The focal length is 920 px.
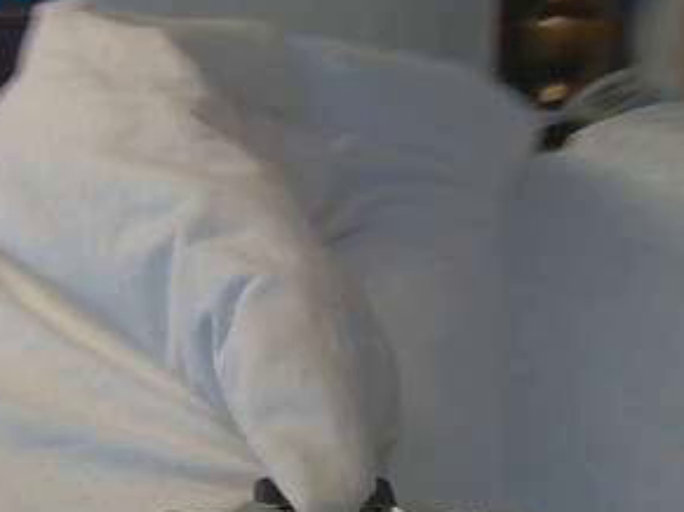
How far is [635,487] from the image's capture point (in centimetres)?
60.4

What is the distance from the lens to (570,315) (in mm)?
945

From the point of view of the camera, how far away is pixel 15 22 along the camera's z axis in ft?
10.13

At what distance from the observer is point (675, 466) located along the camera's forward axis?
636 millimetres

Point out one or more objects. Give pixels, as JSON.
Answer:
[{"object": "duvet", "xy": [170, 252]}]

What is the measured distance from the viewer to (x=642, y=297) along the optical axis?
1.01 meters

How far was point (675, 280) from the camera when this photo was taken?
107.7cm
